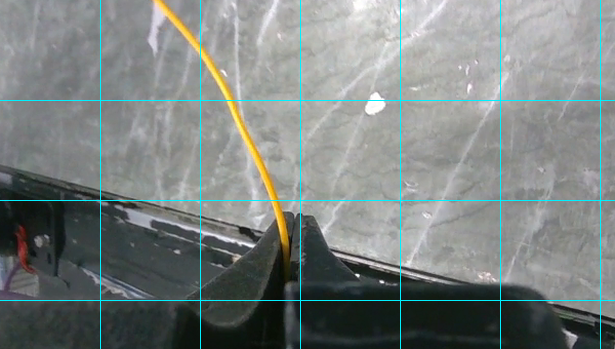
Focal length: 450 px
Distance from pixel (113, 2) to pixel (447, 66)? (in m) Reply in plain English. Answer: Looks like 0.262 meters.
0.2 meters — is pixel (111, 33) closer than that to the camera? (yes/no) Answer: No
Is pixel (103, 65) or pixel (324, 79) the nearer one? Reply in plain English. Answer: Pixel (324, 79) sits closer.
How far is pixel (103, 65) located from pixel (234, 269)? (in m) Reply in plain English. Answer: 0.305 meters
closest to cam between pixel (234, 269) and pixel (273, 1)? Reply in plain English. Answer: Going with pixel (234, 269).
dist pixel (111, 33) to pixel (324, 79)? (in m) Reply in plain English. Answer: Around 0.202 meters, point to point.
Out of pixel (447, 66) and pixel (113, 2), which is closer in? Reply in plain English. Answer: Pixel (447, 66), by the look of it.
